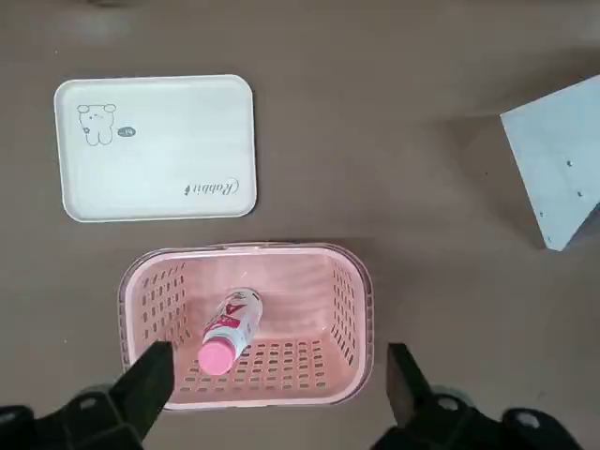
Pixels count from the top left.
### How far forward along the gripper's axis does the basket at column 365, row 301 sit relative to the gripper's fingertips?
26.6 centimetres.

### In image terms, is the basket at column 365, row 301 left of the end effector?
Nope.

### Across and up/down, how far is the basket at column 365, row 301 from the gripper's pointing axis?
7.8 centimetres to the right, then 6.7 centimetres down.

